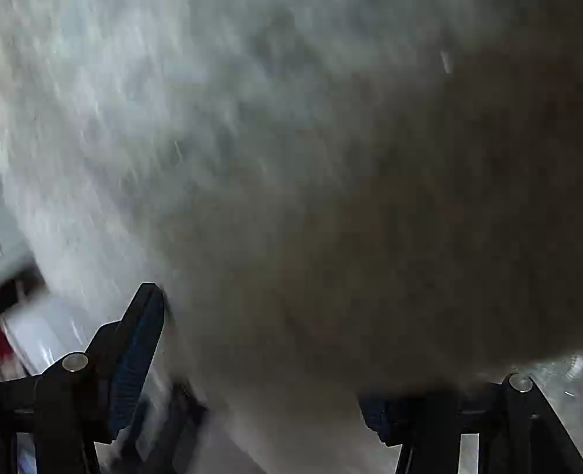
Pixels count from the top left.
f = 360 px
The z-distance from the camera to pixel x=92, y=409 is 64 millimetres.
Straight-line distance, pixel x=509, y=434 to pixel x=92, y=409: 88 millimetres.
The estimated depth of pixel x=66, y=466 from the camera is 46 millimetres.
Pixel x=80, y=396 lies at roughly 67 millimetres from the camera.
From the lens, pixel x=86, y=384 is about 70 millimetres away.
